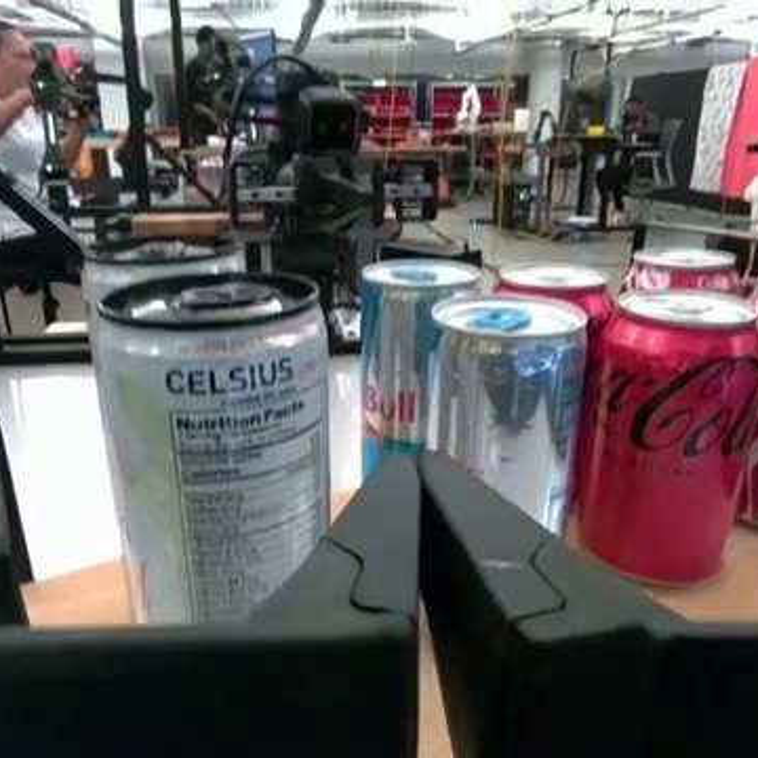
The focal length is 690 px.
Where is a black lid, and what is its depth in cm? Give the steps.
Position in the image: (196, 302)
Endpoints: (97, 307), (316, 295)
Span in pixels = sqrt((316 - 97)**2 + (307 - 295)**2) = 219 px
Physical span ~ 5.3 cm
Depth = focal length * physical span / span in pixels = 690 * 5.3 / 219 = 16.7 cm
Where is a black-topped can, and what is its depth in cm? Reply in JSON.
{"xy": [211, 361], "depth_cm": 14.8}
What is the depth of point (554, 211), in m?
5.357
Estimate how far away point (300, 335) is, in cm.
15.7
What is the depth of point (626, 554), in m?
0.300
